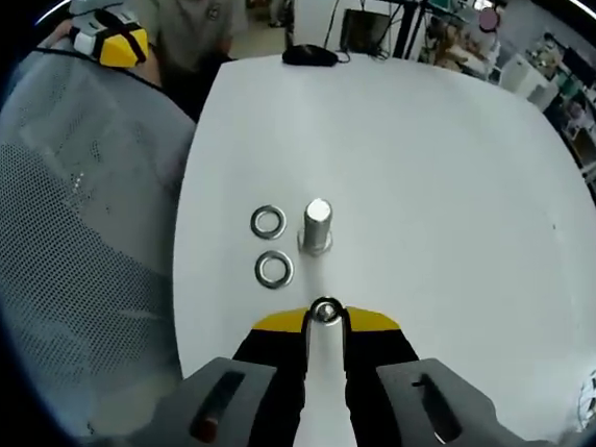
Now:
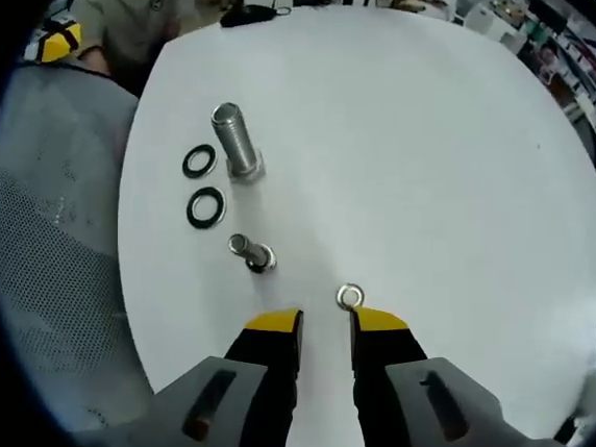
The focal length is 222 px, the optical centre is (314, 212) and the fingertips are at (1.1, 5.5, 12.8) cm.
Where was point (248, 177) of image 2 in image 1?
[316, 252]
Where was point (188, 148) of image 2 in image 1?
[255, 204]
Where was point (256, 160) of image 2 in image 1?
[326, 241]
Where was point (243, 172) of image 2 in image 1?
[312, 247]
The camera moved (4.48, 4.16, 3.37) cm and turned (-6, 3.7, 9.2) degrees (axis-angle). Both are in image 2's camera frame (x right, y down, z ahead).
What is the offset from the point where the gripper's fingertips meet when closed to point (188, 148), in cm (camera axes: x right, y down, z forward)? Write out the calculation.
In image 1: (255, 204)
Lens distortion: too large to triangulate
Estimated depth ≈ 18.4 cm
Right of the camera ≈ -12.3 cm
Down from the camera ≈ -6.3 cm
From the fingertips = (right, down, depth) - fingertips = (-12.3, -6.3, 18.4) - (1.1, 5.5, 12.8) = (-13.4, -11.8, 5.6) cm
Would the fingertips close on that exact spot? no
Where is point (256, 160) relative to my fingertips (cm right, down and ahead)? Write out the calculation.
In image 1: (326, 241)
Lens distortion: small
With the camera's turn undone = (326, 241) rotated by (6, -3.7, -9.2) degrees = (314, 217)
Disparity in x = 314 - 256 = 58 px
Pixels from centre = 314 - 314 = 0 px
Depth = (focal length * move right - pixels from centre * move ahead) / disparity = (222 * 4.48 - 0 * 3.37) / 58 = (994.56 - 0) / 58 = 994.56 / 58 = 17.1 cm
Right of the camera ≈ -4.7 cm
Down from the camera ≈ -4.2 cm
From the fingertips = (right, down, depth) - fingertips = (-4.7, -4.2, 17.1) - (1.1, 5.5, 12.8) = (-5.8, -9.7, 4.3) cm
Would the fingertips close on that exact spot? no
